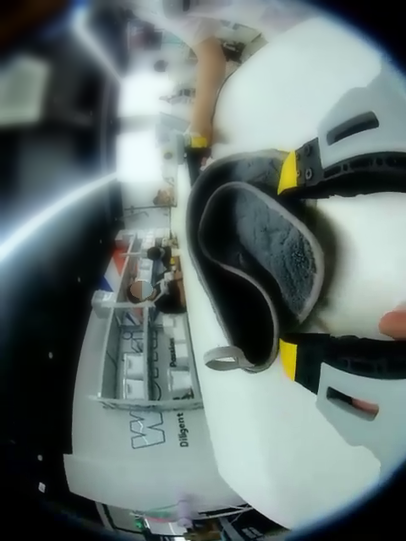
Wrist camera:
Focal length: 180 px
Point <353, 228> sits eight centimetres from the camera.
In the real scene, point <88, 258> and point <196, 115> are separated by four hundred twelve centimetres, point to point.
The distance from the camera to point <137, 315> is three hundred eighteen centimetres.
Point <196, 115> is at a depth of thirty-five centimetres.
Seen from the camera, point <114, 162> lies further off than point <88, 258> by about one hundred five centimetres.
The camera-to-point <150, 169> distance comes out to five hundred four centimetres.
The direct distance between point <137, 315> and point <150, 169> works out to four hundred fifty-one centimetres.
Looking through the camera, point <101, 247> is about four hundred thirty-four centimetres away.
